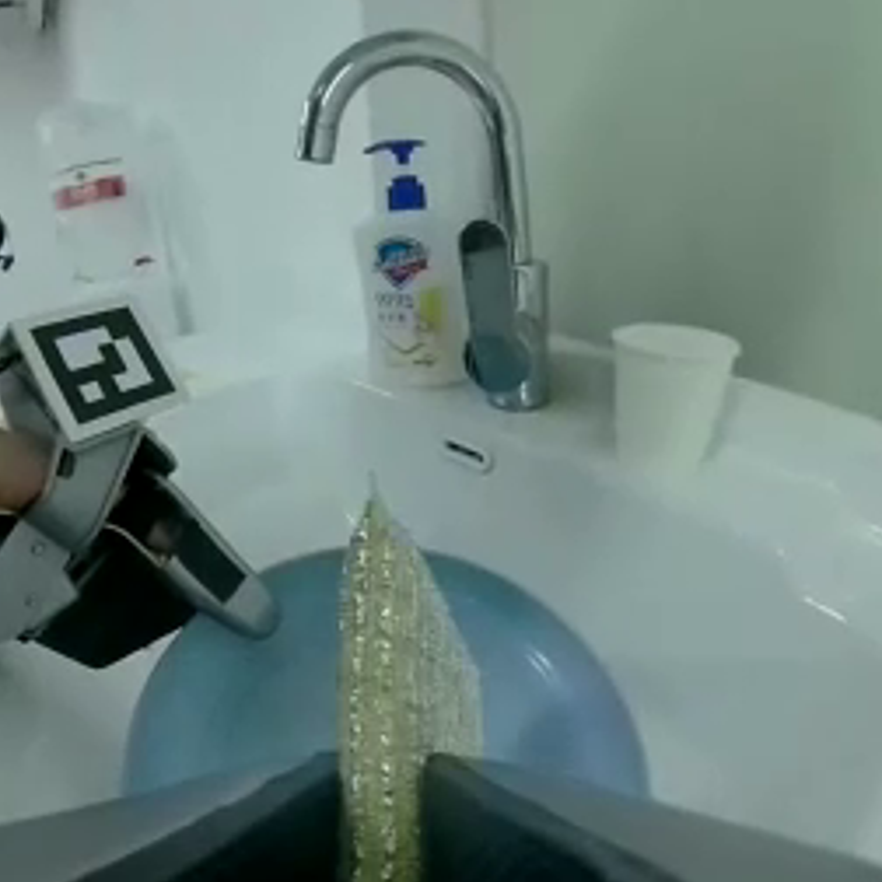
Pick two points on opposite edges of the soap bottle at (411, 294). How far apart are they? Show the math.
Actual span: about 19.9 cm
Edge pixels: (395, 140), (421, 384)
Apparent span = sqrt((421 - 395)^2 + (384 - 140)^2) = 245 px
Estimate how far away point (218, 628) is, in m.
0.263
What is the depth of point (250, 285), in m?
0.920
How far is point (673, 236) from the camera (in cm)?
44.1
